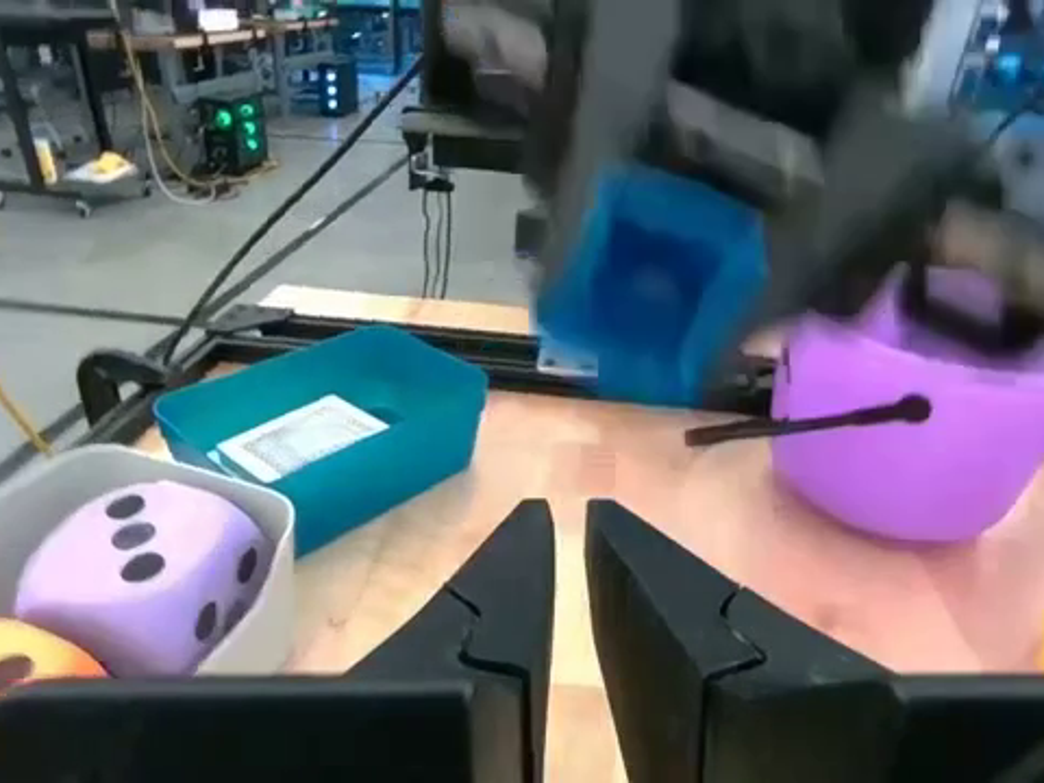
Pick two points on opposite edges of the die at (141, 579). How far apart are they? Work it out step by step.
Actual size ≈ 8.3 cm
Edges: (96, 656), (196, 487)
Apparent size = √((196 − 96)² + (656 − 487)²) = 196 px
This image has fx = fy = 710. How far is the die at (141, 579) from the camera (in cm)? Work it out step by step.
Distance from the camera = focal length × actual size / apparent size = 710 × 8.3 / 196 = 30.1 cm
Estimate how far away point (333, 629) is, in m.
0.368
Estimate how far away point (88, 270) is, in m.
3.158
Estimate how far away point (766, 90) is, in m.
0.164
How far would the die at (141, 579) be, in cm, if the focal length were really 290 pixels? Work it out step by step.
Distance from the camera = focal length × actual size / apparent size = 290 × 8.3 / 196 = 12.3 cm
